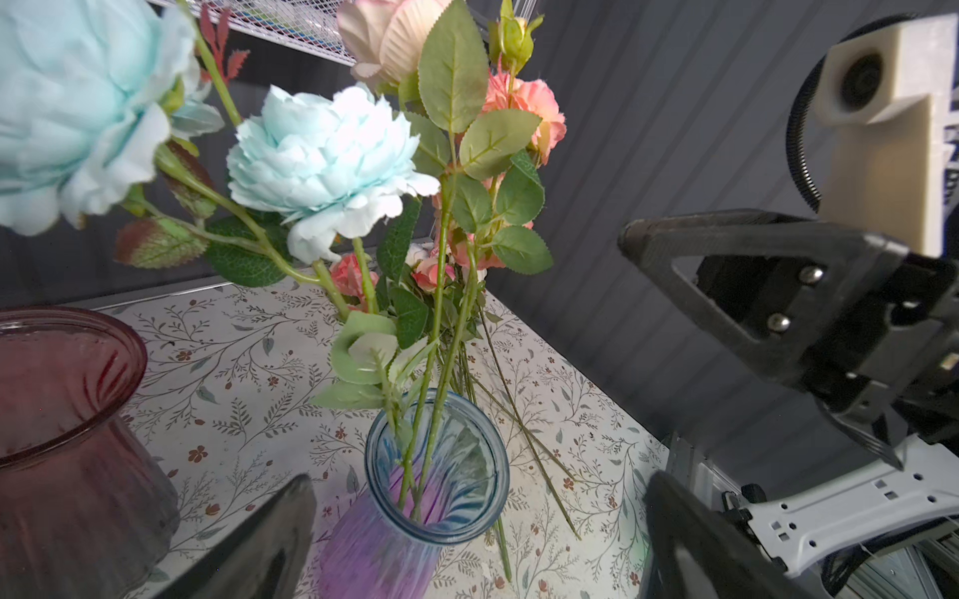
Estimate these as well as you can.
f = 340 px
### Rotate the picture 270 degrees clockwise. Does the pink vase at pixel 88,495 end up below or above the pale blue flower at pixel 321,158?
Below

### After rotating the image 180 degrees, does the pink vase appear to the left of the pale blue flower at pixel 321,158?
No

### If objects in the photo were listed from top to bottom, which of the pale blue flower at pixel 321,158 or the pink vase would come earlier?
The pale blue flower

### If the two objects were slid sideways until they lined up along the camera's line of sight, which would be blocked from view, the pink vase or the pale blue flower at pixel 321,158?
The pink vase

